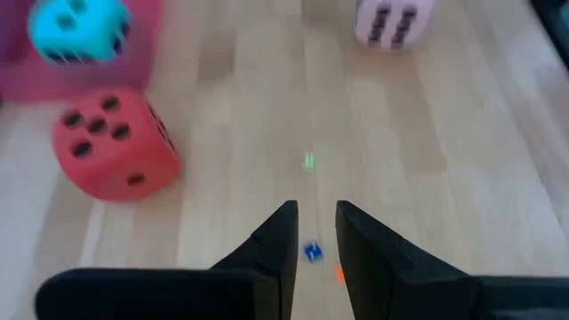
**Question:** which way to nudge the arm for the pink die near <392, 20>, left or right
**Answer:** right

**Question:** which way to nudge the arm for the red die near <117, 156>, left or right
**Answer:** left

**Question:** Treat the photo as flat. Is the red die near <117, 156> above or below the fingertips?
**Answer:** above

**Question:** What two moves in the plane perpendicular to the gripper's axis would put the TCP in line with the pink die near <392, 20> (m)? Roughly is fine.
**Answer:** 0.11 m to the right, then 0.10 m up

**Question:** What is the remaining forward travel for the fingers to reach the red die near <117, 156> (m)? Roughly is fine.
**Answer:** about 0.13 m

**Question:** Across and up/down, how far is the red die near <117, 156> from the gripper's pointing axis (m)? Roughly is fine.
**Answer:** 0.15 m to the left, then 0.02 m down

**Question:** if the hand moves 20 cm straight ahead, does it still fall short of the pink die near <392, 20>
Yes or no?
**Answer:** yes

